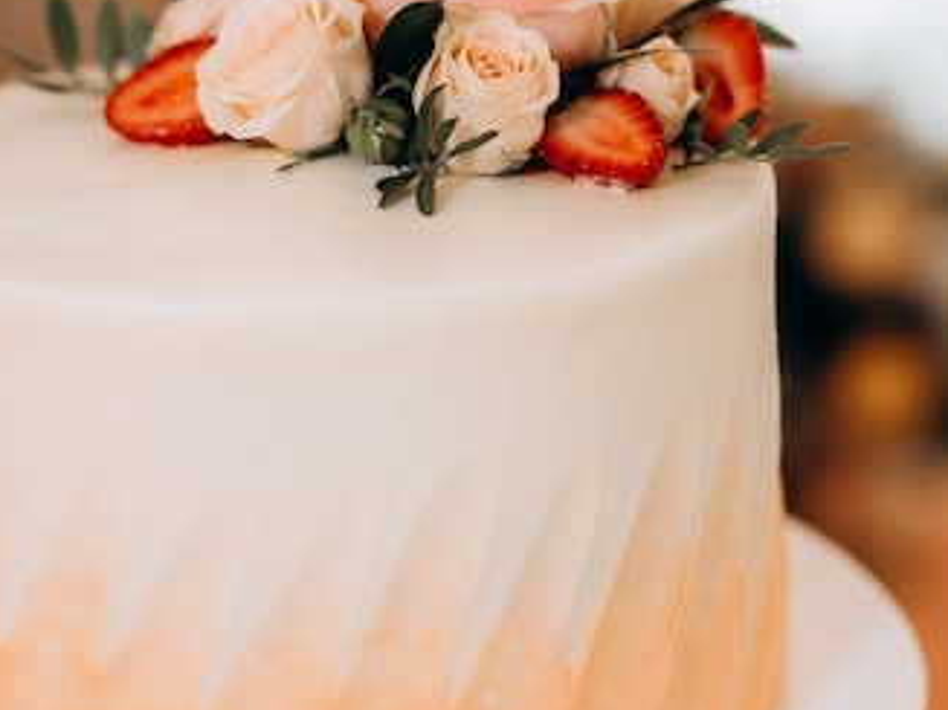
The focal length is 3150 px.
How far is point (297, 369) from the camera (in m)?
0.509
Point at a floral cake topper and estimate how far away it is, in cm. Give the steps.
Location: (445, 33)
Opposite edges: (4, 50), (787, 39)
Size in pixels = √((787 - 4)² + (50 - 39)²) = 783 px
Actual size ≈ 14.0 cm
Distance from the camera = focal length · actual size / size in pixels = 3150 · 14.0 / 783 = 56.3 cm
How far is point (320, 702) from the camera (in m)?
0.524
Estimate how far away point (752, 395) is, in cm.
55.7
